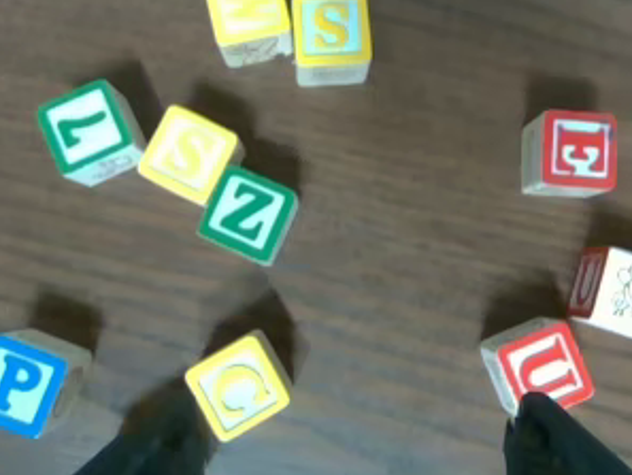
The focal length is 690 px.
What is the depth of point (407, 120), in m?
0.302
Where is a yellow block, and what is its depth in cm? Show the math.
Pixel: (239, 380)
Endpoints: (219, 350), (261, 422)
Size in the image = √((261 - 219)² + (422 - 350)²) = 83 px
Physical size ≈ 3.0 cm
Depth = focal length · physical size / size in the image = 690 · 3.0 / 83 = 24.9 cm
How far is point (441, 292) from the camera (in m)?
0.293
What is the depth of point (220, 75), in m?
0.301
